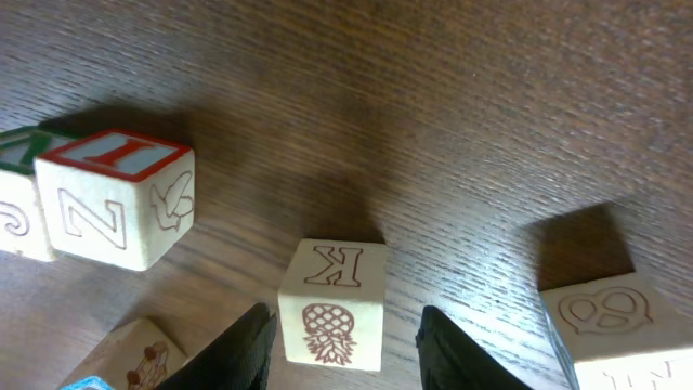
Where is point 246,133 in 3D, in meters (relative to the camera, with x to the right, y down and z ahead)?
(-0.031, -0.019, 0.113)

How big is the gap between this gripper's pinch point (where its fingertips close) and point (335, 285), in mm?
11

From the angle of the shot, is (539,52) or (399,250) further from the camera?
(399,250)

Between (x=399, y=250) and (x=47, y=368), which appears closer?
(x=399, y=250)

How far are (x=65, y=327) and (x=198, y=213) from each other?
108mm

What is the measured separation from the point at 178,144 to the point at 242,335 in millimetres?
71

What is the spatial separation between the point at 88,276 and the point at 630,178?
0.205 metres

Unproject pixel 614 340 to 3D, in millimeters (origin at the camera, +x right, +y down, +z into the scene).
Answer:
(75, 41, 96)

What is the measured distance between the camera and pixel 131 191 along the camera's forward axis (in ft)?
0.300

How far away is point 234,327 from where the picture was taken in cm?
7.7

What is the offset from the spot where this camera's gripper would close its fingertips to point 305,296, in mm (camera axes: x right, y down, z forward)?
(-10, -6, 3)

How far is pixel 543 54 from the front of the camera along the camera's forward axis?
0.300 feet

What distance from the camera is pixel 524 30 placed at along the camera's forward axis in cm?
9.0

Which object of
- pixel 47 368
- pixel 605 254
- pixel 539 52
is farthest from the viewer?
pixel 47 368

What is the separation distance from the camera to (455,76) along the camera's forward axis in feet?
0.318

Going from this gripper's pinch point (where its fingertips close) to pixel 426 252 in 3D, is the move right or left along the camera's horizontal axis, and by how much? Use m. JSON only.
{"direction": "right", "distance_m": 0.029}

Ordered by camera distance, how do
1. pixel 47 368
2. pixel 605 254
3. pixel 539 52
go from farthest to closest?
pixel 47 368 → pixel 605 254 → pixel 539 52

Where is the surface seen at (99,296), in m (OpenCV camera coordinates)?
(-0.109, 0.046, 0.156)

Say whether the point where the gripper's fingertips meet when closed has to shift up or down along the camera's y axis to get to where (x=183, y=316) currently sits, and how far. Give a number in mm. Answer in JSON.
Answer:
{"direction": "down", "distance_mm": 19}

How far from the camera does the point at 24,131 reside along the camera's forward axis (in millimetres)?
116

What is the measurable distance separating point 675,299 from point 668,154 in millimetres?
54

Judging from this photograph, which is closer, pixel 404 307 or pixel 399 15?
pixel 399 15

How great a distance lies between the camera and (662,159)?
9.8cm

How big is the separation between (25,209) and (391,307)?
12.1cm

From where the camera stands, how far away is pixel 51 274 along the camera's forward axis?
6.06 inches

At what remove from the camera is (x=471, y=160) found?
106 mm

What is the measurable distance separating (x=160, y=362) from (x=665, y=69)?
0.668 ft
